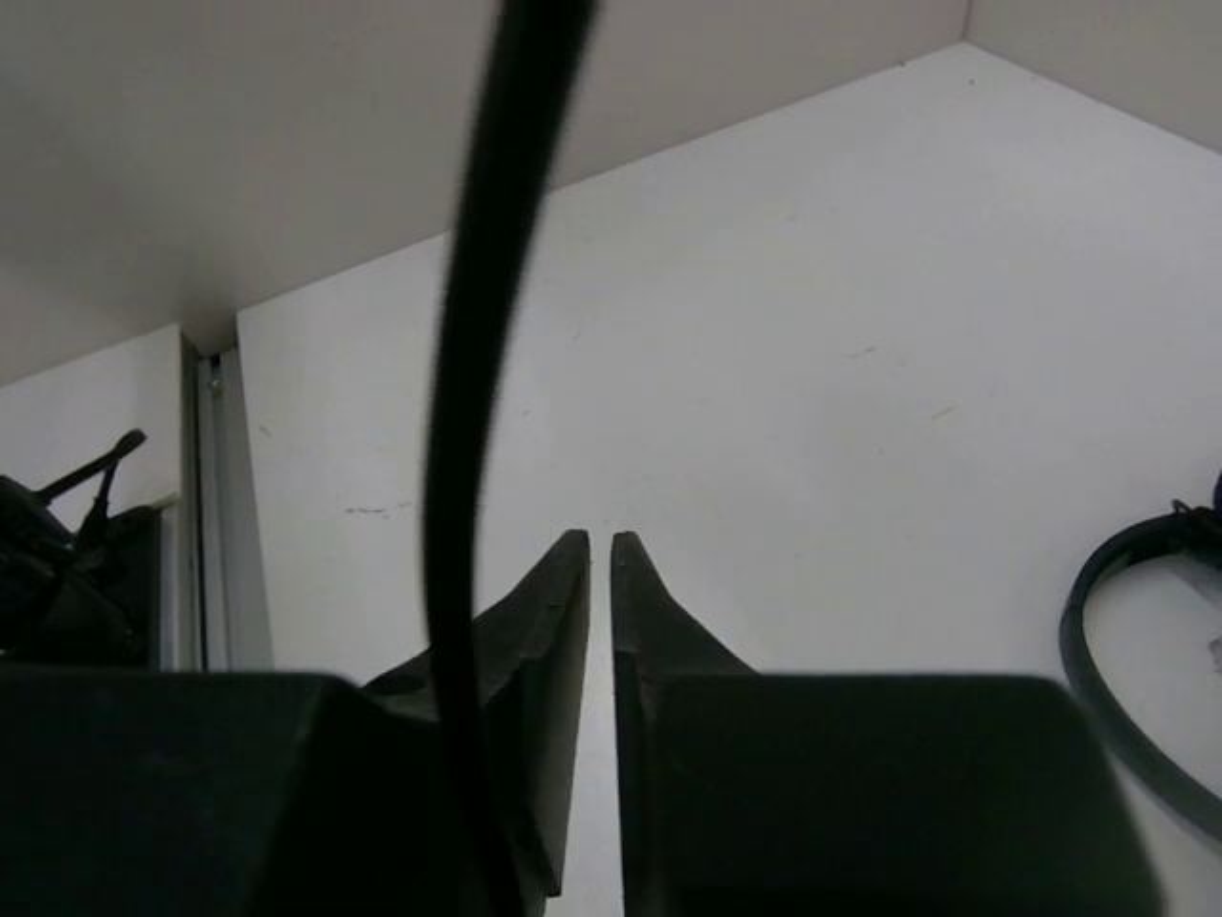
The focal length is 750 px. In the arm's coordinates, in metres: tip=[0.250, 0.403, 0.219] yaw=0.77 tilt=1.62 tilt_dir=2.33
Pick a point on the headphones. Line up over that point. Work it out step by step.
Headphones: pixel (1190, 530)
Going straight down, the gripper lands at: (694, 845)
Error right in the picture ≈ 0.225 m
Error up in the picture ≈ 0.109 m
Picture right, in the arm's axes = (cos(yaw), sin(yaw)) = (cos(0.77), sin(0.77)) = (0.718, 0.696)
Picture up, in the arm's axes = (-sin(yaw), cos(yaw)) = (-0.696, 0.718)
Move = error right × picture right + error up × picture up = 0.225 × (0.718, 0.696) + 0.109 × (-0.696, 0.718) = (0.086, 0.235) m
Target = tip + move = (0.250, 0.403) + (0.086, 0.235) = (0.336, 0.638) m
Distance to move = √(0.086² + 0.235²) = 0.250 m
Lined up before moving (within 0.02 m)? 0.250 ≥ 0.02, so no
